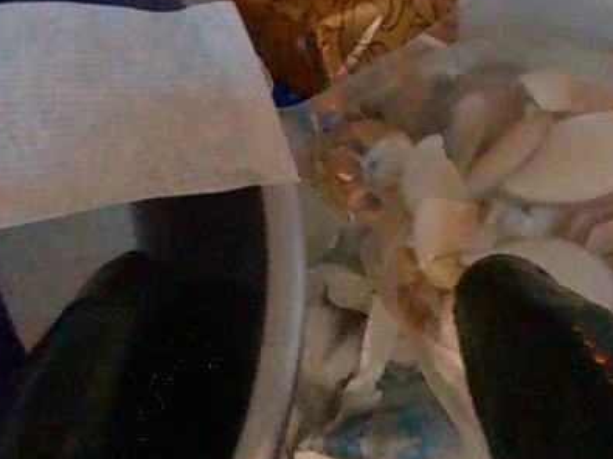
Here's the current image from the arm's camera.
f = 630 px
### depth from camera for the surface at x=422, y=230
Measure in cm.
14.1

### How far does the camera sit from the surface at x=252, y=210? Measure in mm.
106

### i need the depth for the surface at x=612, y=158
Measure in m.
0.135

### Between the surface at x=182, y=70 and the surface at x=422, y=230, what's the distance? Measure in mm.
66

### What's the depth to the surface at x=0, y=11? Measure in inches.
3.5

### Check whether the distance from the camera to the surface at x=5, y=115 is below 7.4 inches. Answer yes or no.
yes

